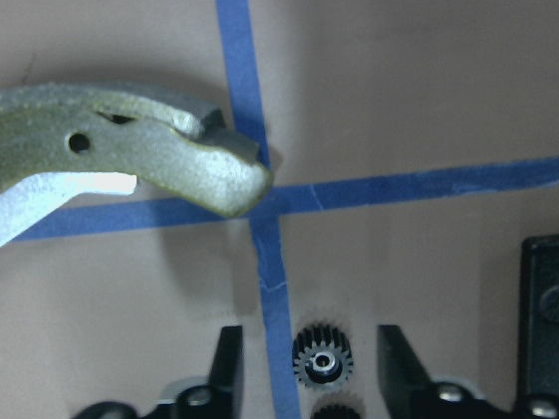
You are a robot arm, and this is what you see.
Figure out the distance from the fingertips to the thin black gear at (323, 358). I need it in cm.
1 centimetre

